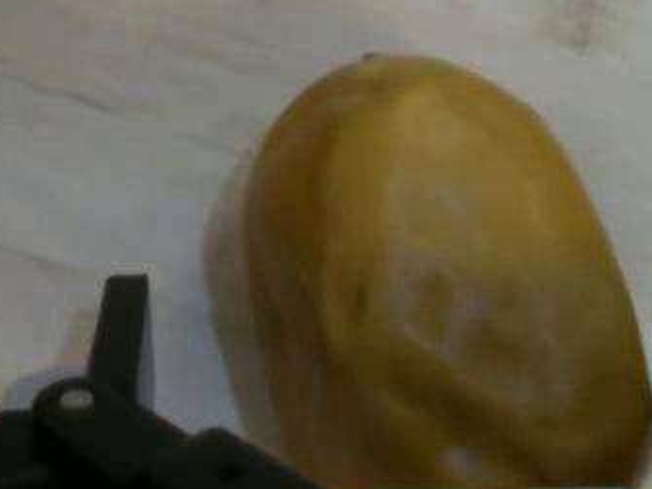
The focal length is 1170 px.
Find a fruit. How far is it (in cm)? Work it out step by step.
Position in the image: (440, 269)
Endpoints: (255, 340), (609, 241)
Size in the image = sqrt((609 - 255)**2 + (340 - 241)**2) = 368 px
Physical size ~ 5.8 cm
Depth = focal length * physical size / size in the image = 1170 * 5.8 / 368 = 18.4 cm
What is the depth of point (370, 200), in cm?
17.3
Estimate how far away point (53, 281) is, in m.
0.219
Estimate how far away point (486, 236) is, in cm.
17.1
